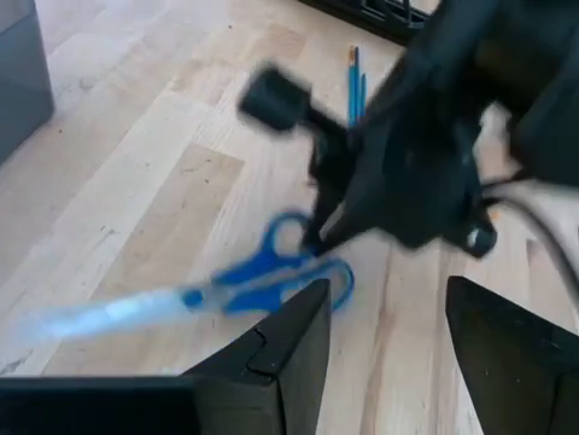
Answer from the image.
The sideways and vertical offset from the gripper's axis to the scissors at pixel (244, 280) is 8.4 centimeters to the left and 7.8 centimeters down.
